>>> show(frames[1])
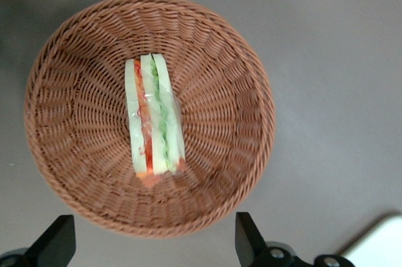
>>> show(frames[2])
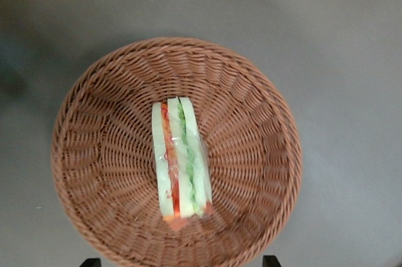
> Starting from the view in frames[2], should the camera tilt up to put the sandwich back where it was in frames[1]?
No.
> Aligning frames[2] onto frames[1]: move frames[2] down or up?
Up.
